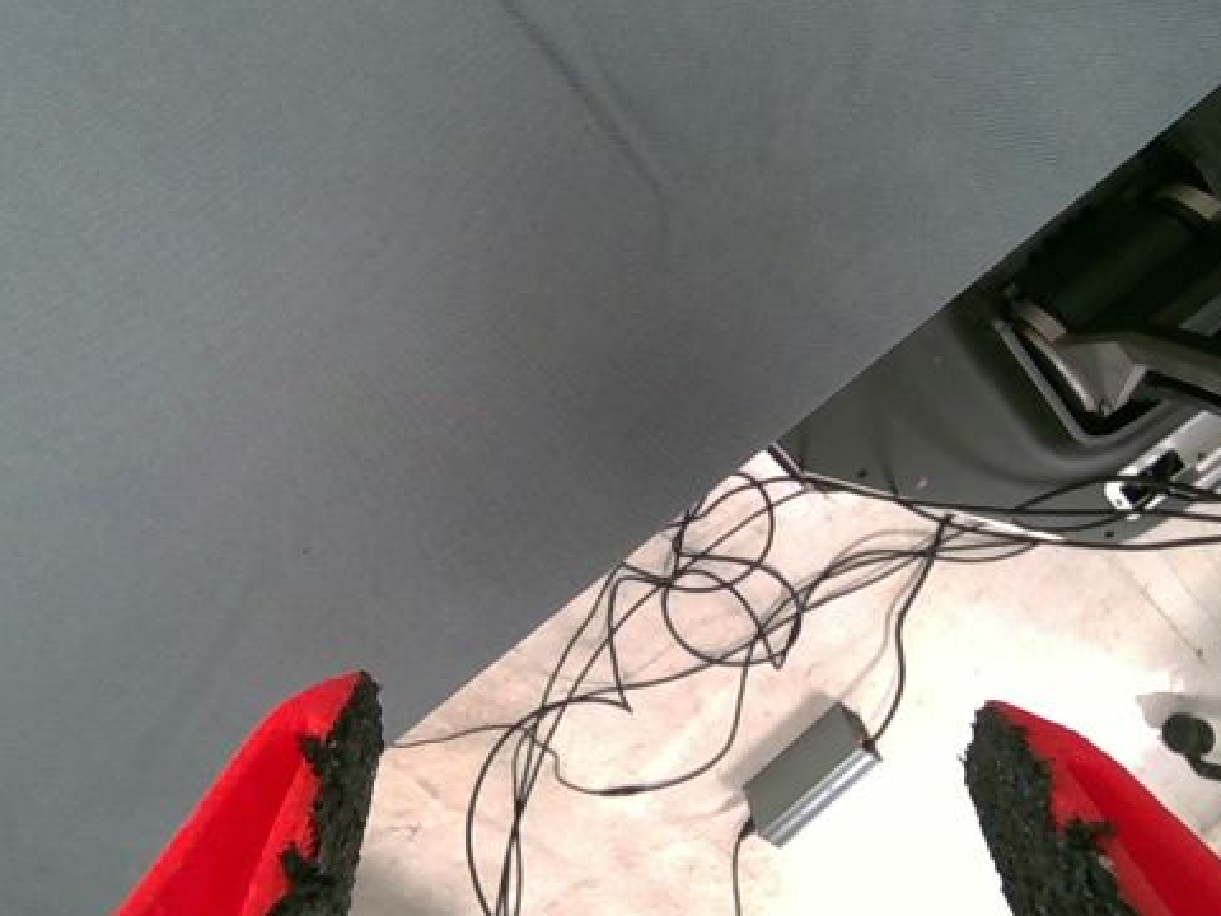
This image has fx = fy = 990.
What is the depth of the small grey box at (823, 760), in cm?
148.5
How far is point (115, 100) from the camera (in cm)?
20.1
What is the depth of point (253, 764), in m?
0.08
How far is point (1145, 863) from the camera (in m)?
0.07
